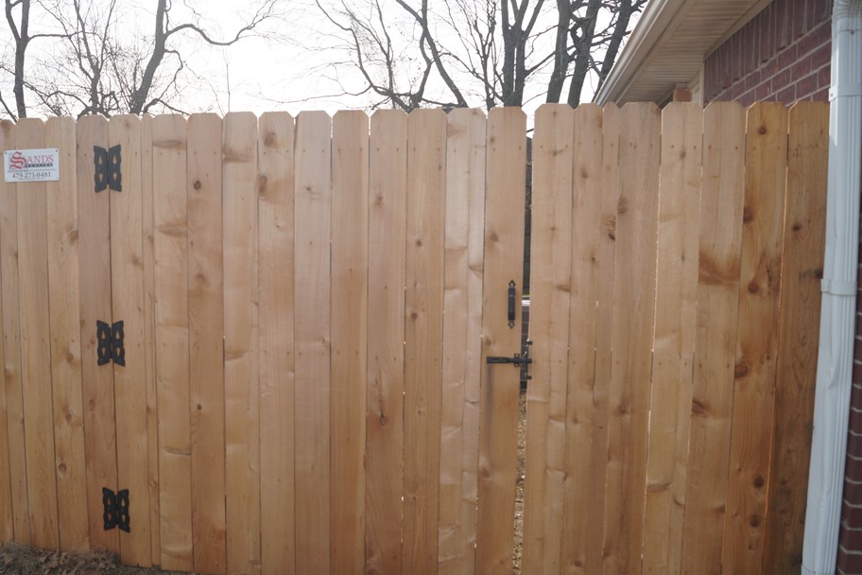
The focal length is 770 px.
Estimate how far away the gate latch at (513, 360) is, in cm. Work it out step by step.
Endpoints: (486, 359), (532, 360)
Actual span ≈ 16.7 cm
Span in pixels = √((532 - 486)² + (360 - 359)²) = 46 px
Depth = focal length × actual span / span in pixels = 770 × 16.7 / 46 = 279.5 cm
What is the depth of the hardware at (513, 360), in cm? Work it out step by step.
Endpoints: (486, 360), (532, 360)
Actual span ≈ 16.8 cm
Span in pixels = 532 - 486 = 46 px
Depth = focal length × actual span / span in pixels = 770 × 16.8 / 46 = 281.2 cm
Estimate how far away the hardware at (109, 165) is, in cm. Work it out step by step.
Endpoints: (116, 144), (117, 191)
Actual span ≈ 18.2 cm
Span in pixels = √((117 - 116)² + (191 - 144)²) = 47 px
Depth = focal length × actual span / span in pixels = 770 × 18.2 / 47 = 298.2 cm
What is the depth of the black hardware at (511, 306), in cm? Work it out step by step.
Endpoints: (512, 280), (511, 327)
Actual span ≈ 17.0 cm
Span in pixels = √((512 - 511)² + (327 - 280)²) = 47 px
Depth = focal length × actual span / span in pixels = 770 × 17.0 / 47 = 278.5 cm
